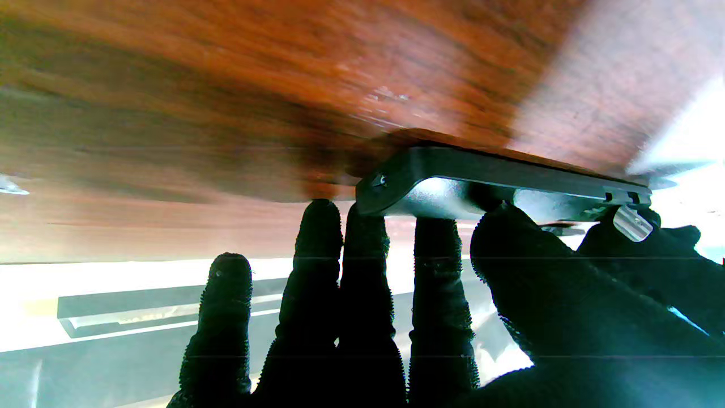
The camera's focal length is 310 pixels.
How far back from the lens is the spot at (385, 37)?
A: 4.5 centimetres B: 2.0 centimetres C: 3.0 centimetres D: 1.3 centimetres

A: 4.5 centimetres

camera distance: the spot at (656, 149) less than the spot at (31, 357)?
A: Yes B: No

A: Yes

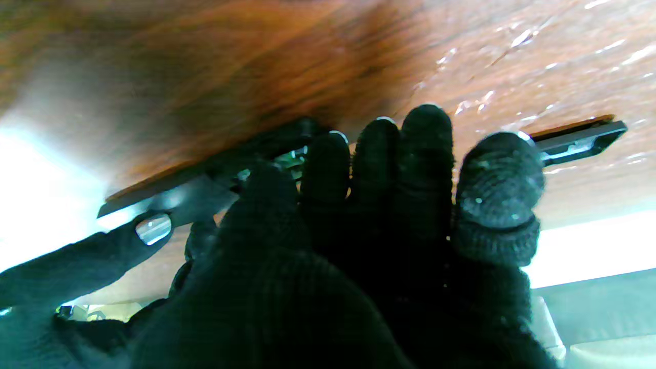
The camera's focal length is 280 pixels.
How far back from the lens is the spot at (305, 266)?
A: 11.6 centimetres B: 6.4 centimetres

B: 6.4 centimetres

camera distance: the spot at (288, 33) less than the spot at (27, 204)?
A: No B: Yes

B: Yes

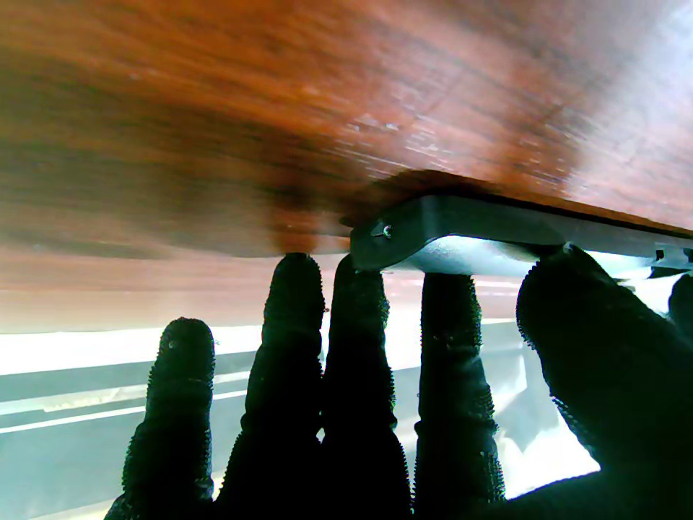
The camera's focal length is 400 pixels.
How far back from the lens is the spot at (280, 172)?
A: 14.7 centimetres B: 10.4 centimetres C: 5.2 centimetres D: 7.4 centimetres

D: 7.4 centimetres

camera distance: the spot at (85, 377) less than the spot at (476, 171)?
A: Yes B: No

B: No

